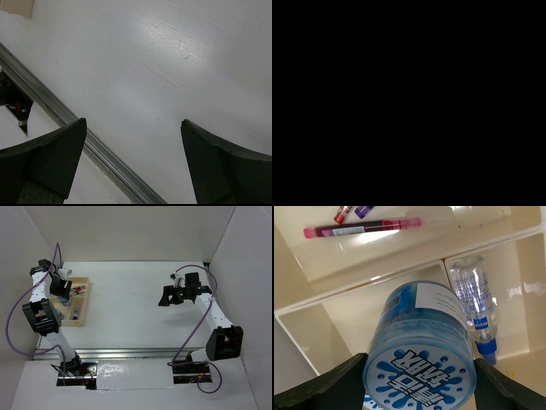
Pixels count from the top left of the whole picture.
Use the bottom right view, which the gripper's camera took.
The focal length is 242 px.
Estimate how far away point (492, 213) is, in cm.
22.3
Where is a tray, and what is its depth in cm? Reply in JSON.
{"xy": [522, 221], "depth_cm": 18.9}
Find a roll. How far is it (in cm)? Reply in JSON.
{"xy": [418, 339], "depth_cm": 11.6}
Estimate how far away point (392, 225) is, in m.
0.22
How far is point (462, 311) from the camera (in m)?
0.17
